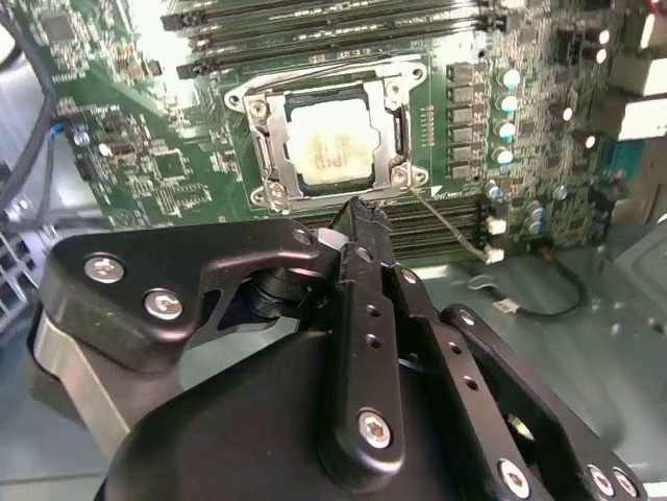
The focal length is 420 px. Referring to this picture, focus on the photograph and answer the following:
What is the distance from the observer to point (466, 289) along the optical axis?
253mm

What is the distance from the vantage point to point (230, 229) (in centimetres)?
9.9

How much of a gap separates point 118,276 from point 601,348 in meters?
0.215

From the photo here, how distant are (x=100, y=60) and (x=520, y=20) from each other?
19.8 centimetres

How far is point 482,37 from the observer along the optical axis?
19.6 centimetres

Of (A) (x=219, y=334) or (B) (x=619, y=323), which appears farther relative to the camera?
(B) (x=619, y=323)

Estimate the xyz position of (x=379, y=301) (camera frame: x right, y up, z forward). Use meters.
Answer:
(0.011, -0.012, 0.097)

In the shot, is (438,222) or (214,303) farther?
(438,222)

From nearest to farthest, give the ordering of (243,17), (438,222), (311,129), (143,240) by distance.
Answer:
(143,240), (243,17), (311,129), (438,222)

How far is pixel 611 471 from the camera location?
81 millimetres

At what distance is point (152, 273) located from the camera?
7.4 cm

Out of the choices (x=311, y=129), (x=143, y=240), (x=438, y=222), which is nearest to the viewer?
(x=143, y=240)

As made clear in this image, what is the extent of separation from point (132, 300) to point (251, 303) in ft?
0.135

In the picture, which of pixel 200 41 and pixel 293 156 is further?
pixel 293 156

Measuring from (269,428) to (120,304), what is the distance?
30mm

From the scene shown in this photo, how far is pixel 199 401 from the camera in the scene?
6.1cm

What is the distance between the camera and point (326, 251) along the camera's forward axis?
12.2cm

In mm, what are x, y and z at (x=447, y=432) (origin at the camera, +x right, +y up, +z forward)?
(21, -33, 74)

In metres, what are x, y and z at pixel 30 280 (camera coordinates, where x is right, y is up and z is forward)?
(-0.195, -0.020, 0.265)

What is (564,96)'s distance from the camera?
0.695 ft

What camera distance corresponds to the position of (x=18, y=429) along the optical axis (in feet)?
0.720

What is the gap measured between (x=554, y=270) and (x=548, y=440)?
0.186m

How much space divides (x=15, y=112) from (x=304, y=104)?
165 millimetres
